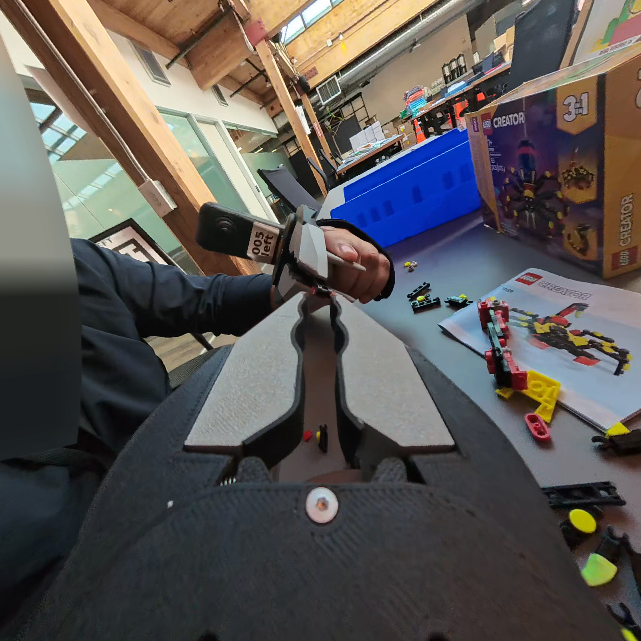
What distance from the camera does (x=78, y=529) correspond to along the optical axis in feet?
0.863

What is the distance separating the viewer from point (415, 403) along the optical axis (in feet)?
0.245

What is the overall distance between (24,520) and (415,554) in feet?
1.155

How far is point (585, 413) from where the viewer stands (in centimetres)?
14.5

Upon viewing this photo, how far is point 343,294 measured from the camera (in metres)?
0.244

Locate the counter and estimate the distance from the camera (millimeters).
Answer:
(451, 263), 337 millimeters

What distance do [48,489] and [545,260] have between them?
20.45 inches

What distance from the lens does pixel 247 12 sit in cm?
371.1

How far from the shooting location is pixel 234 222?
0.868 feet

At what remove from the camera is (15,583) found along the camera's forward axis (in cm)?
21.9

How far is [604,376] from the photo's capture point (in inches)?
6.14

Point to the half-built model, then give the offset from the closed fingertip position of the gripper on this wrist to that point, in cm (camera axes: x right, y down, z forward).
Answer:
[499,347], offset (12.0, 3.2, 2.7)

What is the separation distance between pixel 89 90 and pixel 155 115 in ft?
0.620

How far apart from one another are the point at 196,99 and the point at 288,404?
5.522m

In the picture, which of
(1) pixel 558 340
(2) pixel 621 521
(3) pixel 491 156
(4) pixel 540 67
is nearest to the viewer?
(2) pixel 621 521

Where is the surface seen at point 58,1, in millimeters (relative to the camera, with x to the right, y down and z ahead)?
(-769, -934, 788)

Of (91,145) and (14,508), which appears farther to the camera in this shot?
(91,145)

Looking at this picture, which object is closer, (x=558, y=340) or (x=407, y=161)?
(x=558, y=340)

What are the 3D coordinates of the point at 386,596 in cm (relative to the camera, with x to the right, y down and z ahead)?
(1.0, 4.1, 4.0)
